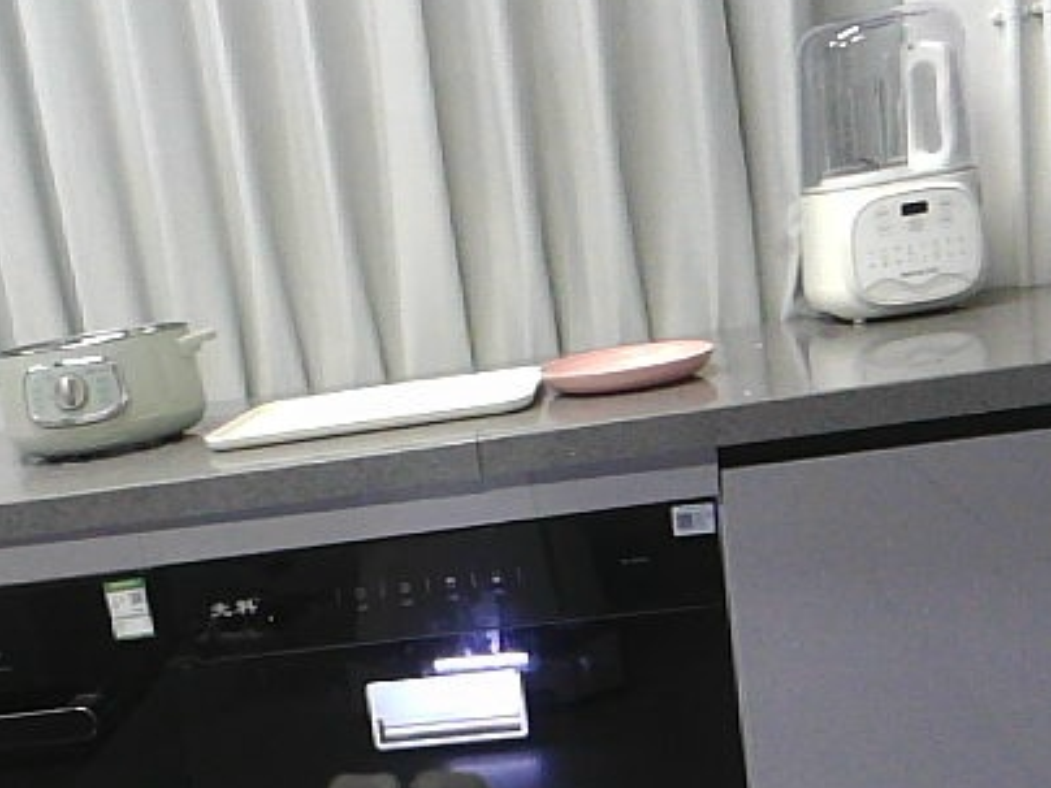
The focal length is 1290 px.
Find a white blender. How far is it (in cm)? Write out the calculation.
Position in the image: (891, 198)
Edge pixels: (803, 162), (972, 160)
Size in pixels = √((972 - 803)² + (162 - 160)²) = 169 px
True size ≈ 21.7 cm
Distance = focal length · true size / size in pixels = 1290 · 21.7 / 169 = 165.6 cm
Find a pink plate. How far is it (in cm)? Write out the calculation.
Position in the image: (620, 367)
Edge pixels: (545, 379), (710, 355)
Size in pixels = √((710 - 545)² + (379 - 355)²) = 167 px
True size ≈ 17.5 cm
Distance = focal length · true size / size in pixels = 1290 · 17.5 / 167 = 135.2 cm
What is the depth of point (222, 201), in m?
1.860
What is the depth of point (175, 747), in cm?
138.1
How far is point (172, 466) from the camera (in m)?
1.380
